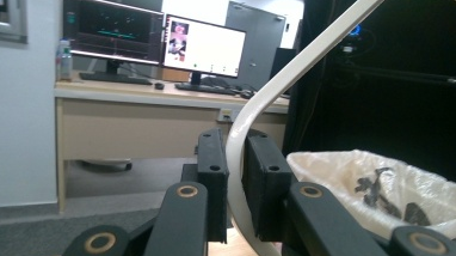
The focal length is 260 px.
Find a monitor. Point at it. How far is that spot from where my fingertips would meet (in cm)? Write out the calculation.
Where the fingertips would meet: at (228, 153), depth ≈ 11.4 cm
Monitor: at (204, 44), depth ≈ 184.5 cm
Ahead = object depth − fingertip depth = 184.5 − 11.4 = 173.1 cm
Right of the fingertips ≈ -2.1 cm
Down from the fingertips ≈ -65.8 cm
Straight-line distance = √(ahead² + right² + down²) = √(173.1² + (-2.1)² + (-65.8)²) = 185.2 cm
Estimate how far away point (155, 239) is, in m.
0.056
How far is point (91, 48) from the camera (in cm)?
161.1
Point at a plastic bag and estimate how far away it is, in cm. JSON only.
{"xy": [394, 195], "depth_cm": 28.1}
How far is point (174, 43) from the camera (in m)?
1.777
